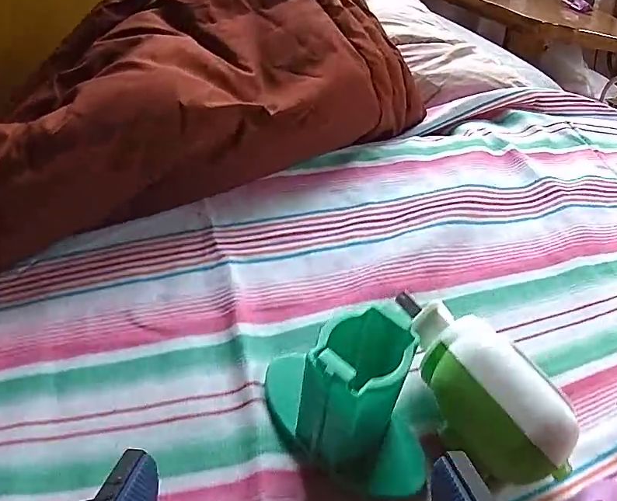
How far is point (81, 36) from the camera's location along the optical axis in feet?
1.335

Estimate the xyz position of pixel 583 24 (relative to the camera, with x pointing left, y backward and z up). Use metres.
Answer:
(-0.533, -0.749, 0.467)

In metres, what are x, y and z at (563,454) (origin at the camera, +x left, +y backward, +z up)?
(-0.084, -0.129, -0.063)

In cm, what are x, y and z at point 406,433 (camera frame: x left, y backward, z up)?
(-3.9, -17.1, -7.0)

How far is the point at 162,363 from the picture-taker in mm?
193

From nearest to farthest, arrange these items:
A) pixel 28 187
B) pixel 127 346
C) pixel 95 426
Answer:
pixel 95 426 < pixel 127 346 < pixel 28 187

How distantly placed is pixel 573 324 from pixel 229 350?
175 millimetres

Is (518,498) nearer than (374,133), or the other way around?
(518,498)

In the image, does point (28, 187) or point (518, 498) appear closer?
point (518, 498)

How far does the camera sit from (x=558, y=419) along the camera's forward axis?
5.11 inches

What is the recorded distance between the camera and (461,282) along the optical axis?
0.239m

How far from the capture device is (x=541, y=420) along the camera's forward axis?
13.0 centimetres

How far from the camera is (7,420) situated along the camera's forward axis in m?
0.165

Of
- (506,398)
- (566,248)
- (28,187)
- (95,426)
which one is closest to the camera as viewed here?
(506,398)

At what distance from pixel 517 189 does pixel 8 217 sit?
1.033ft

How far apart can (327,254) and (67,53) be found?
14.22 inches

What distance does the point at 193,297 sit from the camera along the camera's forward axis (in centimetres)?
22.2

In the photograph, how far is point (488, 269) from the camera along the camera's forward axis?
0.247 metres

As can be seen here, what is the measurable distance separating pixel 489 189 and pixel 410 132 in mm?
102

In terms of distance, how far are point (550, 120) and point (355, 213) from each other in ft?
0.814

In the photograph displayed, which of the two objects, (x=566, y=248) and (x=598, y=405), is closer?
(x=598, y=405)

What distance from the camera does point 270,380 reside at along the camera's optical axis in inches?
7.35
